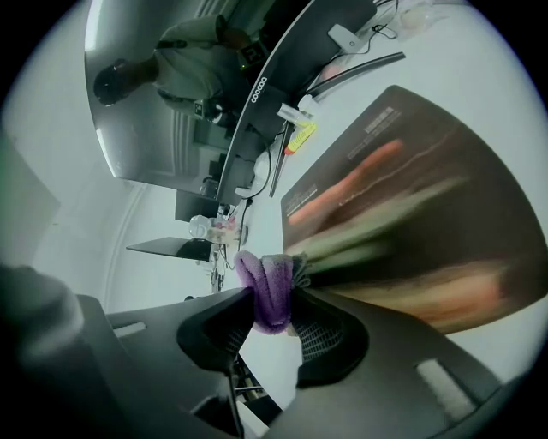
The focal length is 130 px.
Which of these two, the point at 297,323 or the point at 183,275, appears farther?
the point at 183,275

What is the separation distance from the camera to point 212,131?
20.2cm

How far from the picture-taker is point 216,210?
3.328 feet

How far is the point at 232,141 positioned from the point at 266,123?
107mm

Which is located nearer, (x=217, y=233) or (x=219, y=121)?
(x=219, y=121)

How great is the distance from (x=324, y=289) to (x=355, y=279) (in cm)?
3.6

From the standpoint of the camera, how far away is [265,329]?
0.088m

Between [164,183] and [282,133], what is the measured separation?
0.355 metres

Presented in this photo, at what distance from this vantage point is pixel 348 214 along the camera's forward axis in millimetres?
112

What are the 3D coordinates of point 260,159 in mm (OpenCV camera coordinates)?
(-35, -165, 324)

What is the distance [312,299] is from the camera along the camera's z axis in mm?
72

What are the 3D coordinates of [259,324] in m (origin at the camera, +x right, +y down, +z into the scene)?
(-0.012, 0.085, 0.091)

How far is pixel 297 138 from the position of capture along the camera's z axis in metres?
0.215

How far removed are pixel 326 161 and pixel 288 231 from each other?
114mm

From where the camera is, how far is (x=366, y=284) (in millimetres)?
82

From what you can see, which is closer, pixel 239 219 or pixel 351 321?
pixel 351 321

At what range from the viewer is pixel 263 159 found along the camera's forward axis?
0.319 m

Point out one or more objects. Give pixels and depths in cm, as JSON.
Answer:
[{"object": "cloth", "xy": [267, 287], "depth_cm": 9.5}]
